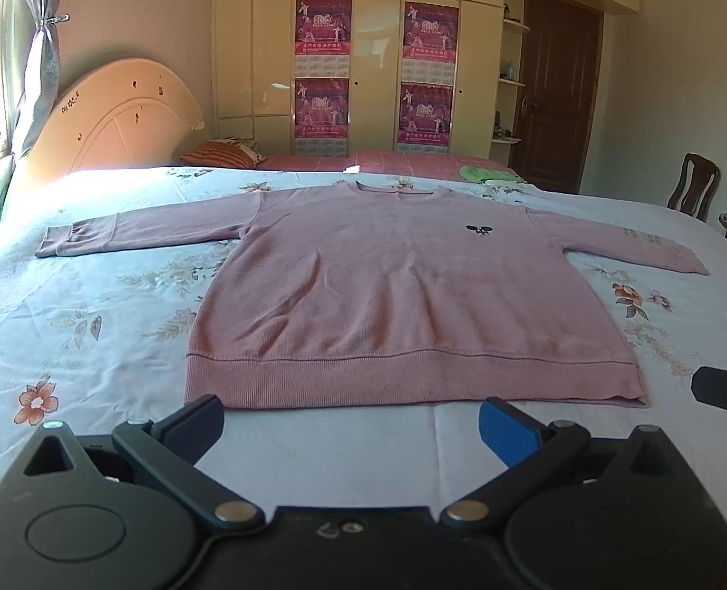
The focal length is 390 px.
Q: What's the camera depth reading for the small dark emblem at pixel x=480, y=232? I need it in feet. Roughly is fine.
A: 2
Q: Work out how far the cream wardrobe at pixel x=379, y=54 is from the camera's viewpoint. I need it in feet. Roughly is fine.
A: 8
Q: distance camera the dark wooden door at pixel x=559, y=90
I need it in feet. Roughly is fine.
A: 10
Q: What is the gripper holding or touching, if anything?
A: Nothing
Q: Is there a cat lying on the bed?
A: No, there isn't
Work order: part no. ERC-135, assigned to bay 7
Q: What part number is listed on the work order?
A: ERC-135
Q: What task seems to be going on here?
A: Probably folding clothing
